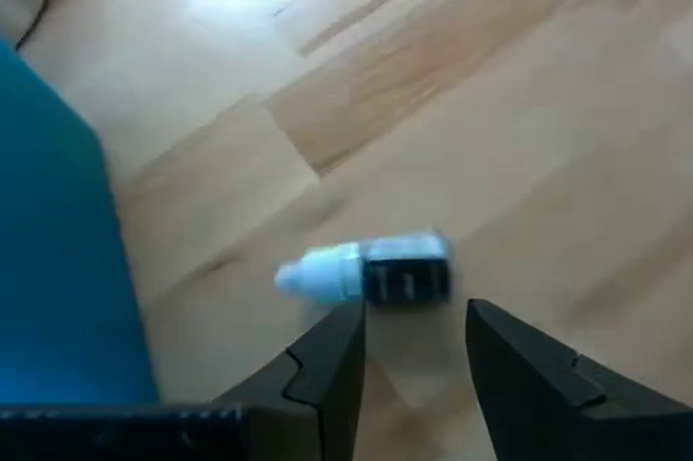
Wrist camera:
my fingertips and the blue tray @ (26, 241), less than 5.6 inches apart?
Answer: yep
